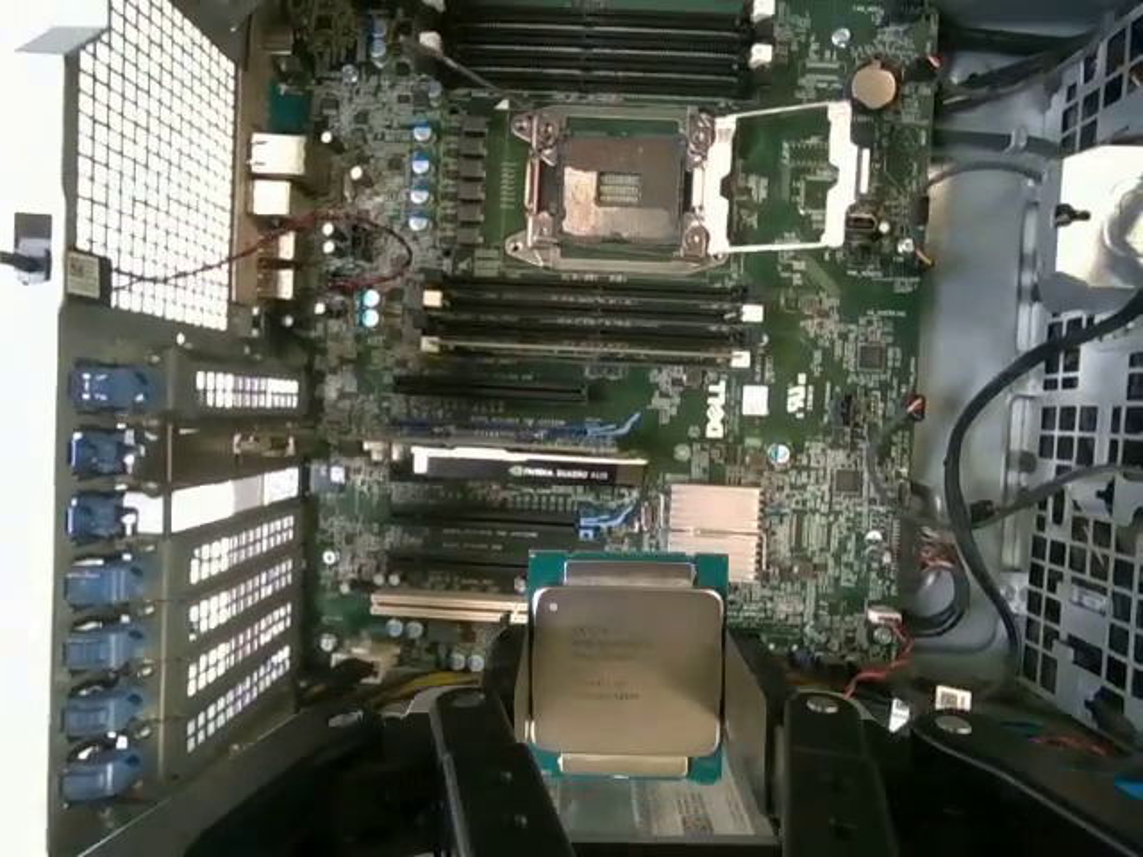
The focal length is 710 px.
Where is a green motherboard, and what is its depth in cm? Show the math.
Pixel: (640, 343)
Edges: (311, 334), (917, 334)
Size in the image = 917 - 311 = 606 px
True size ~ 28.4 cm
Distance from the camera = focal length * true size / size in the image = 710 * 28.4 / 606 = 33.3 cm
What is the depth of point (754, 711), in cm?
12.8
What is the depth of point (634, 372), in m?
0.331
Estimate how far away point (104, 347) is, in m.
0.221
